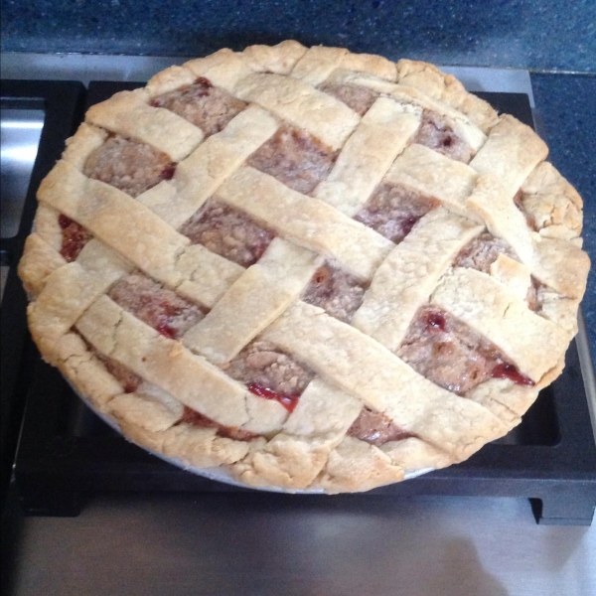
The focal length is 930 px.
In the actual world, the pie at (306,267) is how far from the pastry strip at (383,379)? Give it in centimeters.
6.1 cm.
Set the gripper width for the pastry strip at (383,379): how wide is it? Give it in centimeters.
2.3 cm.
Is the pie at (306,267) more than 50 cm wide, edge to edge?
No.
